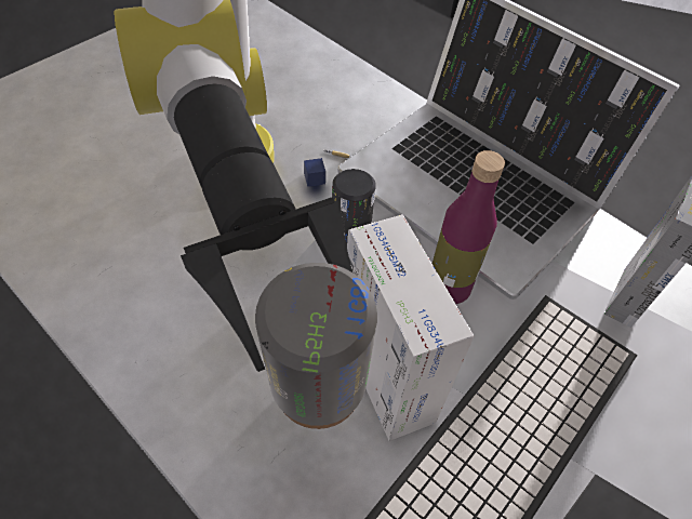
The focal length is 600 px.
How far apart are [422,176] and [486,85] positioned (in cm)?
17.3

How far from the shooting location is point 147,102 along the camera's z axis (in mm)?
502

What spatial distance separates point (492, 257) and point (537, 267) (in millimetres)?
62

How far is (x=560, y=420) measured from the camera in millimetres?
681

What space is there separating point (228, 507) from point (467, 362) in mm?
322

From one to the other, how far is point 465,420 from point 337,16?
2.453 metres

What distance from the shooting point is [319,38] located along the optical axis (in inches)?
44.11

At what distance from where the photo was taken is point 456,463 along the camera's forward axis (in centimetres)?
64.4

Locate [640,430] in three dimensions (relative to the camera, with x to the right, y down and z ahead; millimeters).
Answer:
(341, 198, 692)

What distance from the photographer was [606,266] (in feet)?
2.728

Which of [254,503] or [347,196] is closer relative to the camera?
[254,503]

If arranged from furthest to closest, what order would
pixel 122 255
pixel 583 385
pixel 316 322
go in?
pixel 122 255
pixel 583 385
pixel 316 322

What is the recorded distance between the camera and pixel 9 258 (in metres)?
0.797

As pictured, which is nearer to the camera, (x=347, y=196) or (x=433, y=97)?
(x=347, y=196)

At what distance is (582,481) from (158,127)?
784mm

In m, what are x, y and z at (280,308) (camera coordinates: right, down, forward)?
(-0.036, 0.027, 0.329)

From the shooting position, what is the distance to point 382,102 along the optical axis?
1.019 meters

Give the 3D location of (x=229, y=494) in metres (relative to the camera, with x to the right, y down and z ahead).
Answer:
(-0.123, 0.248, 0.632)

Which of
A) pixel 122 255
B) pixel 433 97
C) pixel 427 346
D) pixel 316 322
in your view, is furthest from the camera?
pixel 433 97

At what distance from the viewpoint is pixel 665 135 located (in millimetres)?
2357

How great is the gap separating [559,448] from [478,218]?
0.268m

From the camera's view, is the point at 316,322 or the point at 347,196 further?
the point at 347,196

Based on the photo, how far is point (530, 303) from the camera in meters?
0.790
